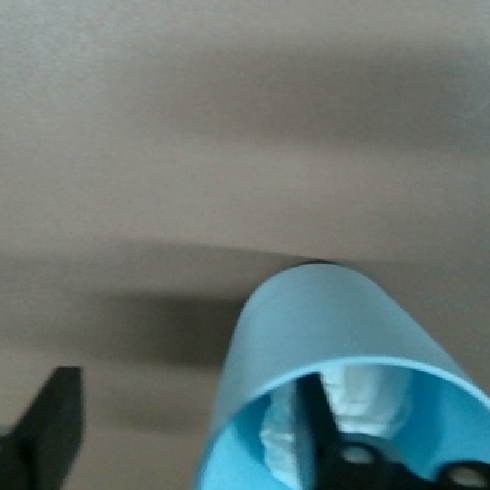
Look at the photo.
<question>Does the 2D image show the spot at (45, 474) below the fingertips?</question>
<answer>Yes.</answer>
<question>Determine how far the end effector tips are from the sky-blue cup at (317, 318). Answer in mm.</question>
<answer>About 49 mm.</answer>
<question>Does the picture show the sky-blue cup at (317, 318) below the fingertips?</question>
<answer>No.</answer>
